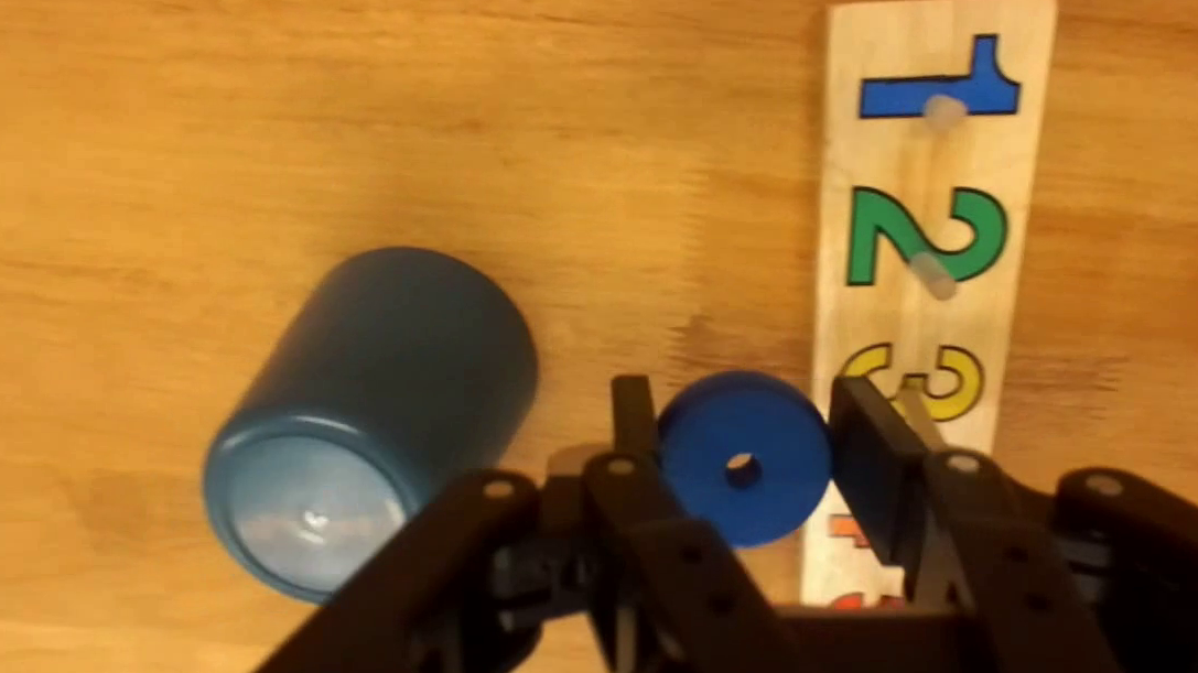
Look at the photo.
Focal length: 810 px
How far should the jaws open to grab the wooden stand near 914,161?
5.6 cm
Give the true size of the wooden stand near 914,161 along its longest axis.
11.0 cm
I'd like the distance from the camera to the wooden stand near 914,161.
22.0 cm
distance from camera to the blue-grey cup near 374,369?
19.2 cm
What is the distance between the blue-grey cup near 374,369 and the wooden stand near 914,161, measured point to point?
15.2 cm
